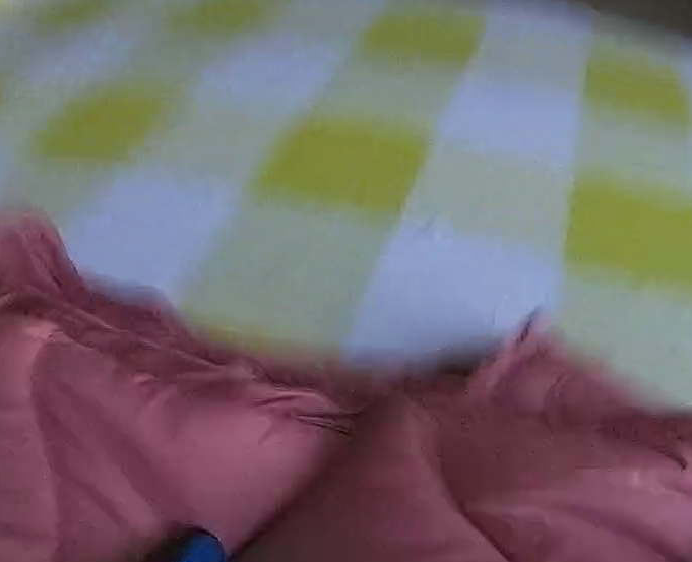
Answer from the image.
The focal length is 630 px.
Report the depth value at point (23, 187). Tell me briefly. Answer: Along the camera's viewing axis, point (23, 187) is 237 millimeters out.
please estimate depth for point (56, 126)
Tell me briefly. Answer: The camera's distance to point (56, 126) comes out to 269 millimeters.
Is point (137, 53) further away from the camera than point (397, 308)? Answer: yes
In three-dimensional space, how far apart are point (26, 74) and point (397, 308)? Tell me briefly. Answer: As the crow flies, point (26, 74) to point (397, 308) is 266 millimeters.
